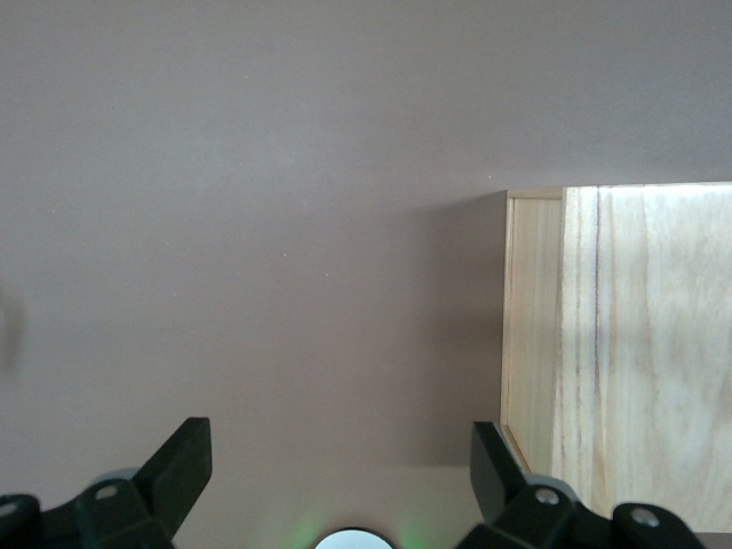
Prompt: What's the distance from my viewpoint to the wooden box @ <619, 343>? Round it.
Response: About 41 centimetres.

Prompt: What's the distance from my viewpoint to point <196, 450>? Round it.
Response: About 14 centimetres.

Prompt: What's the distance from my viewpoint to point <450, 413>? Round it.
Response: About 66 centimetres.

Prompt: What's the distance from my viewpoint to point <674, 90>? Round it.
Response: About 56 centimetres.

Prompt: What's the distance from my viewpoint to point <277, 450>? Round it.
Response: About 69 centimetres.

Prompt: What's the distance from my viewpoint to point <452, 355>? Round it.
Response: About 64 centimetres.

